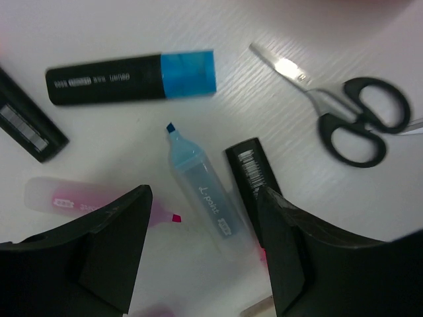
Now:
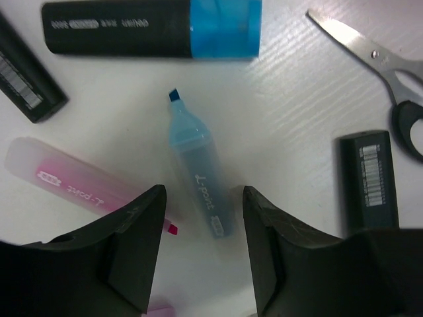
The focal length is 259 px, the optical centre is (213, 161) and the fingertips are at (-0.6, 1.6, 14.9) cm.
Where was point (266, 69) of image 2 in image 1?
[225, 99]
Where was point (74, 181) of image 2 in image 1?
[85, 201]
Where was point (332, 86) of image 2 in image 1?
[278, 107]
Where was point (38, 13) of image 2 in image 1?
[43, 77]
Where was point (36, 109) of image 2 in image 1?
[43, 151]
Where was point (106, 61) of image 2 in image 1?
[98, 107]
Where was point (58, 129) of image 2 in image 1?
[64, 165]
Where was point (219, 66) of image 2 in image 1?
[188, 101]
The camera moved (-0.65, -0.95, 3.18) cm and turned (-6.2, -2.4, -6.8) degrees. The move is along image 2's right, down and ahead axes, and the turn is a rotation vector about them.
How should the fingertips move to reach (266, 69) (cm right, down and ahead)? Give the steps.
Same point in image 1: (225, 99)
Lens distortion: small
Without the rotation = (225, 99) rotated by (6.2, 2.4, 6.8) degrees = (246, 71)
Parallax in x = 246 − 266 = -20 px
Pixels from centre = 246 − 213 = 33 px
Depth = (focal length × move right − pixels from centre × move ahead) ÷ parallax = (259 × (-0.65) − 33 × 3.18) ÷ (-20) = (-168.35 − 104.94) ÷ (-20) = -273.29 ÷ (-20) = 13.7 cm
Right of the camera = (x − centre x) × depth ÷ focal length = (266 − 213) × 13.7 ÷ 259 = 2.8 cm
Down from the camera = (y − centre y) × depth ÷ focal length = (69 − 161) × 13.7 ÷ 259 = -4.9 cm
From the fingertips = (right, down, depth) − fingertips = (2.8, -4.9, 13.7) − (-0.6, 1.6, 14.9) = (3.4, -6.5, -1.2) cm
Would the fingertips close on that exact spot? no
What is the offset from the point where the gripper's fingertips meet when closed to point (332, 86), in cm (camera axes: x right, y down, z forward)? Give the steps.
Same point in image 1: (278, 107)
Lens distortion: small
Without the rotation = (278, 107) rotated by (6.2, 2.4, 6.8) degrees = (300, 85)
Parallax in x = 300 − 332 = -32 px
Pixels from centre = 300 − 213 = 87 px
Depth = (focal length × move right − pixels from centre × move ahead) ÷ parallax = (259 × (-0.65) − 87 × 3.18) ÷ (-32) = (-168.35 − 276.66) ÷ (-32) = -445.01 ÷ (-32) = 13.9 cm
Right of the camera = (x − centre x) × depth ÷ focal length = (332 − 213) × 13.9 ÷ 259 = 6.4 cm
Down from the camera = (y − centre y) × depth ÷ focal length = (86 − 161) × 13.9 ÷ 259 = -4.0 cm
From the fingertips = (right, down, depth) − fingertips = (6.4, -4.0, 13.9) − (-0.6, 1.6, 14.9) = (7.0, -5.6, -1.0) cm
Would the fingertips close on that exact spot? no
